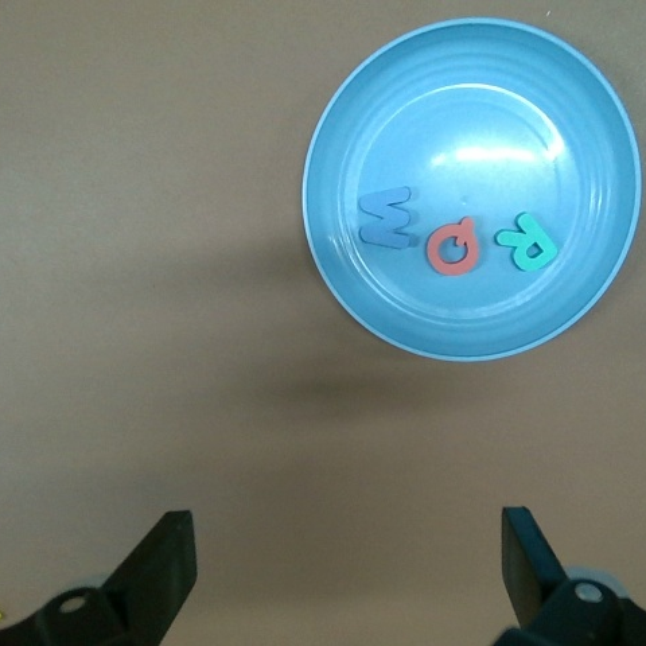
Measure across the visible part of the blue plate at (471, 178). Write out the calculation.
Physical span ~ 19.6 cm
Opposite edges: (303, 189), (641, 189)
Span in the image = 641 - 303 = 338 px
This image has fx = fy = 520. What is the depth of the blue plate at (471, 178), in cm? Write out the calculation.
Distance = focal length * physical span / span in the image = 520 * 19.6 / 338 = 30.2 cm
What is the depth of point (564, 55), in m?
0.28
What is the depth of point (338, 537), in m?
0.40
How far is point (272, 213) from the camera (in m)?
0.35
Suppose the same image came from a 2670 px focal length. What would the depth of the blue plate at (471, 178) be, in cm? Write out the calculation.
Distance = focal length * physical span / span in the image = 2670 * 19.6 / 338 = 154.8 cm
